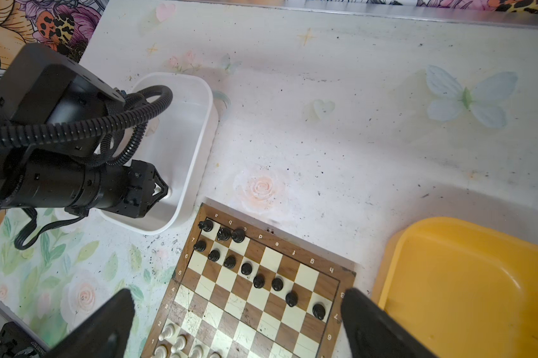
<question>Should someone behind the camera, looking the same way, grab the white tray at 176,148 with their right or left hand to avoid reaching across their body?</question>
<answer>Left.</answer>
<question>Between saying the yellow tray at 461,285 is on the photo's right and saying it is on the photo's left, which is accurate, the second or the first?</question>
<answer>The first.</answer>
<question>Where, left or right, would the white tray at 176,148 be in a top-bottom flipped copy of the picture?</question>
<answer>Left.</answer>
